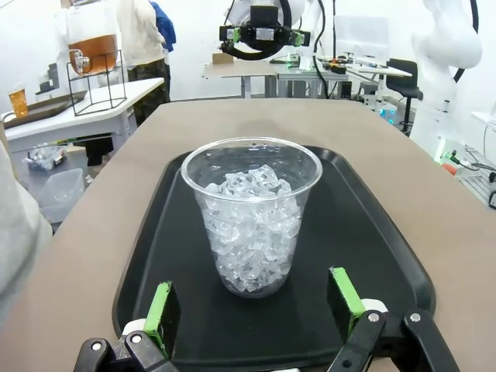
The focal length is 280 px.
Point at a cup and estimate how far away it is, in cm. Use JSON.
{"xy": [251, 217], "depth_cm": 16.6}
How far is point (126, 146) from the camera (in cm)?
47.2
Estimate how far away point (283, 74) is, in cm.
188.9
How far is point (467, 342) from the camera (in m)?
0.168
